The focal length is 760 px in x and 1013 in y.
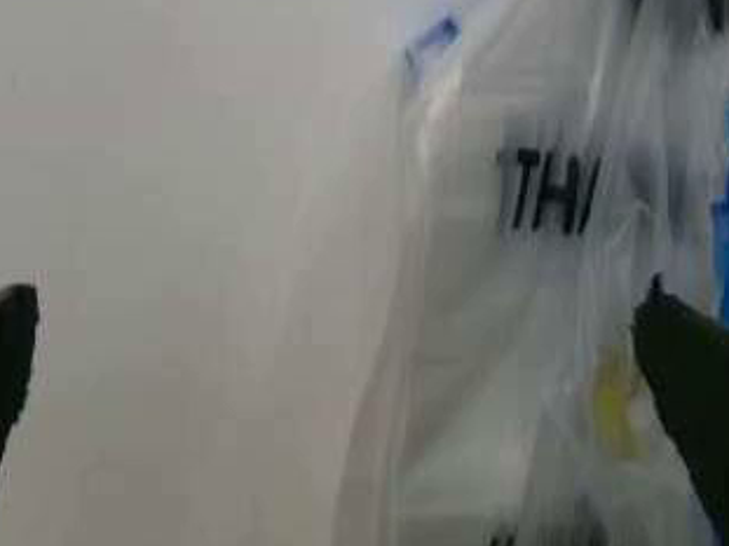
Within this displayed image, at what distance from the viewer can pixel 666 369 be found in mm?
120

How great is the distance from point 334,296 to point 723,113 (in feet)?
0.721

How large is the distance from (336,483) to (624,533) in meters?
0.155

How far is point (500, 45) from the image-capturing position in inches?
14.10

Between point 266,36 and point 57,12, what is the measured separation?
105 mm

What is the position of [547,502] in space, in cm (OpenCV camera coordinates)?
(9.3, 8.9, 40.2)

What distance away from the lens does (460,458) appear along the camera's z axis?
37.9cm

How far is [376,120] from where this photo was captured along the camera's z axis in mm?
412

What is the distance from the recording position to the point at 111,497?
0.396 m

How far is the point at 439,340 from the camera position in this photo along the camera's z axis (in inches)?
14.24

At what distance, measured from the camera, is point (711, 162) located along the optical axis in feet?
1.415

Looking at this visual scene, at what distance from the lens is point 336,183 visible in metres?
0.410

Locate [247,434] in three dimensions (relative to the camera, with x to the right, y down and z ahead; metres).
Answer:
(-0.065, 0.067, 0.412)

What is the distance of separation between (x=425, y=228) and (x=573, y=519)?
15.5cm

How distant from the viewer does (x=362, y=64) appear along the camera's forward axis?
40.6cm

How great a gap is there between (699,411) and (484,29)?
0.852 feet

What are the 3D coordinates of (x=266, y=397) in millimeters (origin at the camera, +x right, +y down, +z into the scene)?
(-54, 51, 412)

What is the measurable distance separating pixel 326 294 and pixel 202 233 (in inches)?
2.83
